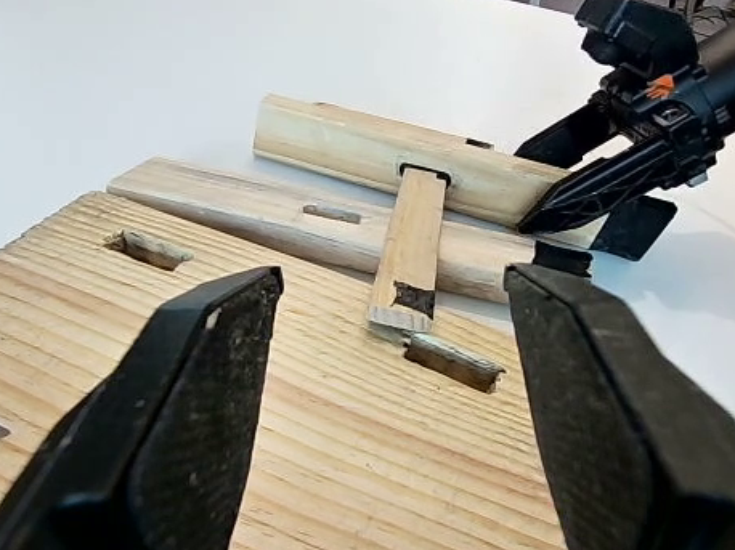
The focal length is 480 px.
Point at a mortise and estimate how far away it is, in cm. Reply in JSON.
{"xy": [148, 249], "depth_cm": 22.0}
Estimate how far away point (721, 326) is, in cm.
25.3
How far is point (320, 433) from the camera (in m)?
0.160
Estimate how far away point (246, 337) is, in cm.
8.3
